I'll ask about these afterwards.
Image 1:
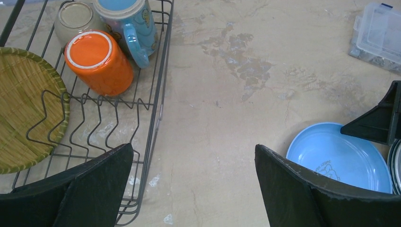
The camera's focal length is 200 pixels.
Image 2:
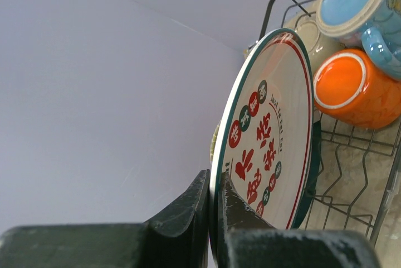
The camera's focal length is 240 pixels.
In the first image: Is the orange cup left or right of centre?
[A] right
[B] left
B
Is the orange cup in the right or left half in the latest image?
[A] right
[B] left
A
